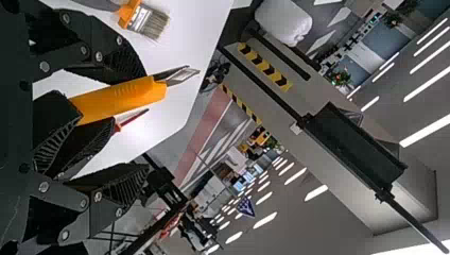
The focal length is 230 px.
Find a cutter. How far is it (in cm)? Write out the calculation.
Location: (124, 97)
Edges: (133, 81), (140, 106)
Size in pixels = √((140 − 133)² + (106 − 81)²) = 26 px
Physical size ≈ 1.8 cm
Distance = focal length × physical size ÷ size in pixels = 230 × 1.8 ÷ 26 = 15.9 cm
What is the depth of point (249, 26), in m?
2.500
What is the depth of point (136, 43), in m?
0.447
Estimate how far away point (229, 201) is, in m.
9.882
